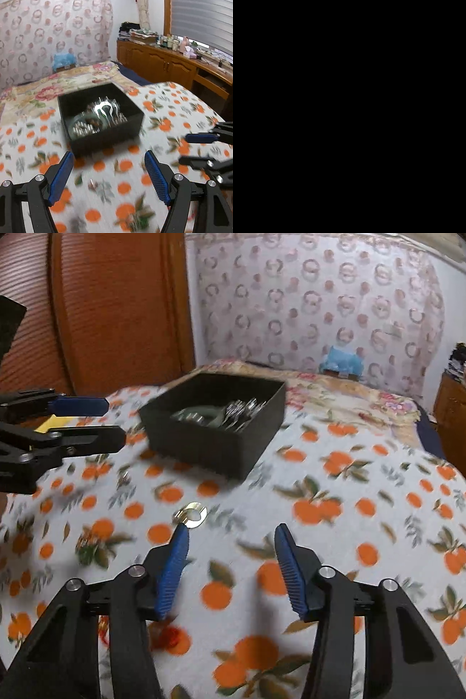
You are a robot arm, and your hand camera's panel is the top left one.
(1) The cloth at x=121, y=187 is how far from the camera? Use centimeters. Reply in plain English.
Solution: Relative to the camera, the cloth at x=121, y=187 sits at a depth of 16.2 centimeters.
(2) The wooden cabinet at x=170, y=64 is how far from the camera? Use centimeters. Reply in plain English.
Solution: Relative to the camera, the wooden cabinet at x=170, y=64 sits at a depth of 128.6 centimeters.
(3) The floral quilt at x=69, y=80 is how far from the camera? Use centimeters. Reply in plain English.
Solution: Relative to the camera, the floral quilt at x=69, y=80 sits at a depth of 110.6 centimeters.
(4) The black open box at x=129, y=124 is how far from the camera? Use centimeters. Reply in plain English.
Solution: Relative to the camera, the black open box at x=129, y=124 sits at a depth of 19.8 centimeters.
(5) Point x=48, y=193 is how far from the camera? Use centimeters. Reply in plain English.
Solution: Relative to the camera, point x=48, y=193 sits at a depth of 5.8 centimeters.
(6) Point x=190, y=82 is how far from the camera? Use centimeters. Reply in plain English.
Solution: Relative to the camera, point x=190, y=82 sits at a depth of 113.4 centimeters.
